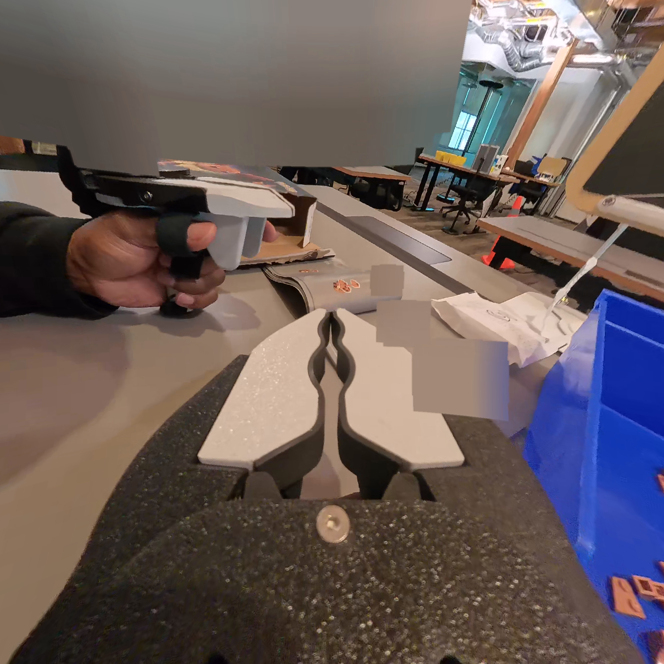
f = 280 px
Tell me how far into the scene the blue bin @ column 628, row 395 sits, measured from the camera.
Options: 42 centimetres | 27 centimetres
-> 27 centimetres
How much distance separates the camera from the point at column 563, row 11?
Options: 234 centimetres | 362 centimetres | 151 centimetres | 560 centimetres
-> 362 centimetres
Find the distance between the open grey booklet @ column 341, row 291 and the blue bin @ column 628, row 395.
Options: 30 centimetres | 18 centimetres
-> 30 centimetres
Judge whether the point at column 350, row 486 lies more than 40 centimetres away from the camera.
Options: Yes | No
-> No
